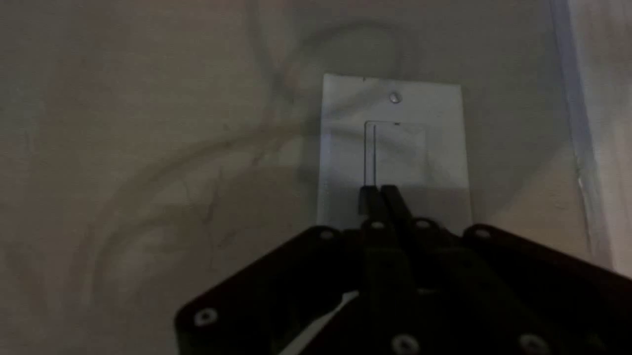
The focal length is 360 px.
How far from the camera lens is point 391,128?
0.656 ft

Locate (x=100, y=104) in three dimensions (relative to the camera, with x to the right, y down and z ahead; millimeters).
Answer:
(-114, -39, 191)

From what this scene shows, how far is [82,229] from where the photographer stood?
173mm

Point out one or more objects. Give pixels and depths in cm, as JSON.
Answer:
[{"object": "plate", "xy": [340, 148], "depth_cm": 19.4}, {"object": "flat rectangular paddle", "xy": [402, 153], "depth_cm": 19.7}]

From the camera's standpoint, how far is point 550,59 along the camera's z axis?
0.226 meters

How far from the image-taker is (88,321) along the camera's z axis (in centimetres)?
16.3

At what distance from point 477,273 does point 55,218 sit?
18.5 centimetres

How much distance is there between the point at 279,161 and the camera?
7.49 inches

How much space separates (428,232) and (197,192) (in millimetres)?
115

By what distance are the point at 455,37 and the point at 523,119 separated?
64 millimetres

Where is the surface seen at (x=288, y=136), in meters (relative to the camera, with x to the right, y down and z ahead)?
(-0.016, -0.023, 0.194)

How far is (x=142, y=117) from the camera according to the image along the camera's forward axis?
0.625 ft

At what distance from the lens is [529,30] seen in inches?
9.06

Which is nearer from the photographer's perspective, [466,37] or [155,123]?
[155,123]

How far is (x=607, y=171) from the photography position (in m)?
0.203

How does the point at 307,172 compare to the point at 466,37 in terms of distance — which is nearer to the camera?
the point at 307,172

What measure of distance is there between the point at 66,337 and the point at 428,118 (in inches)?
8.17
